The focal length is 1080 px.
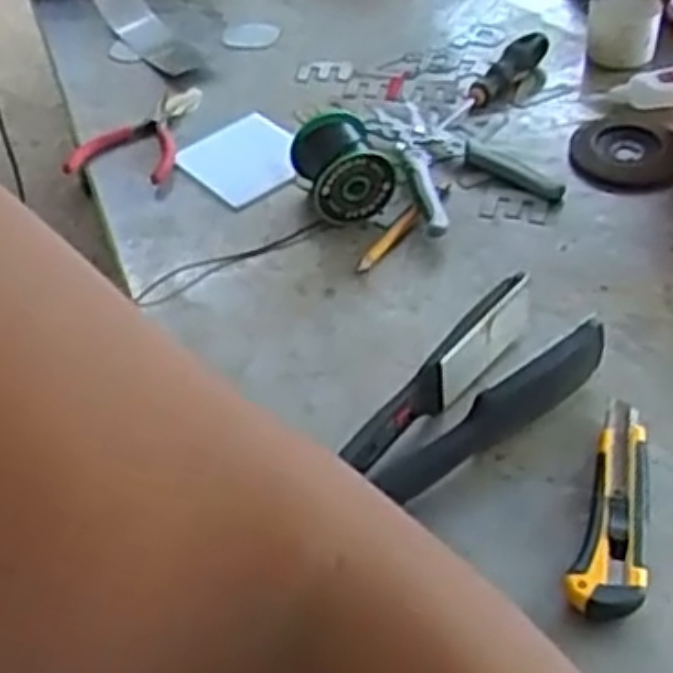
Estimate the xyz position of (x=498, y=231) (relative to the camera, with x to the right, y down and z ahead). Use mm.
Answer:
(134, -88, 905)

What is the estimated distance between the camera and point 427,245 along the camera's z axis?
88.3cm

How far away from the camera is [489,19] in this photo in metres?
1.157

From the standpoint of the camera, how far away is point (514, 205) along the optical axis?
0.919 meters

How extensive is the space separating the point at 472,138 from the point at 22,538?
0.849m

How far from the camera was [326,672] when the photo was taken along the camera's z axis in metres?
0.232

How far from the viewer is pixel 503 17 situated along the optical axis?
1156 mm

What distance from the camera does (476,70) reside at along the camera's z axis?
3.502 feet

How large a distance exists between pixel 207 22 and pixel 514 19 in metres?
0.335

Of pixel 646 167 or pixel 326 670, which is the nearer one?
pixel 326 670

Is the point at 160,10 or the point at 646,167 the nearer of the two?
the point at 646,167

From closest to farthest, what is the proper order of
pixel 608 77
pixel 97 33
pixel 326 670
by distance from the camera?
pixel 326 670 < pixel 608 77 < pixel 97 33

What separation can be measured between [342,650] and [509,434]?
0.511m

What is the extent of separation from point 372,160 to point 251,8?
1.390ft

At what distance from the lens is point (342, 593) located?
23.2 centimetres

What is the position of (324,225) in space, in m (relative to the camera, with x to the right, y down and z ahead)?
(-0.010, -0.092, 0.896)

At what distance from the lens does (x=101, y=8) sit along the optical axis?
1170 mm

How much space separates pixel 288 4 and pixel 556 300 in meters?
0.573

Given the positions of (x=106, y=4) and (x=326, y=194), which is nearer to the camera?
(x=326, y=194)

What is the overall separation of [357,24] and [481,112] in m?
0.267

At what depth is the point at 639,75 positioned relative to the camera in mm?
1029

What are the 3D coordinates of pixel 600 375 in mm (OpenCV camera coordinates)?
(186, 27, 782)

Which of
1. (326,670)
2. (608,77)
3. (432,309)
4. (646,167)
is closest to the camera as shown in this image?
(326,670)
